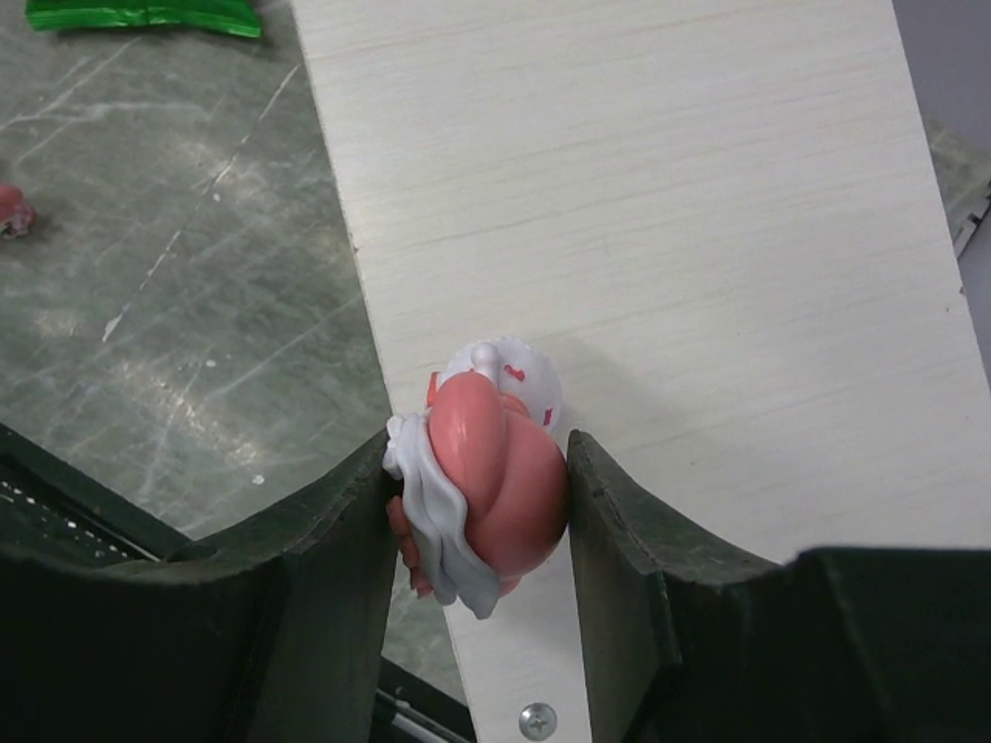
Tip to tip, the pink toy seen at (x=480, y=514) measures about 66 millimetres.
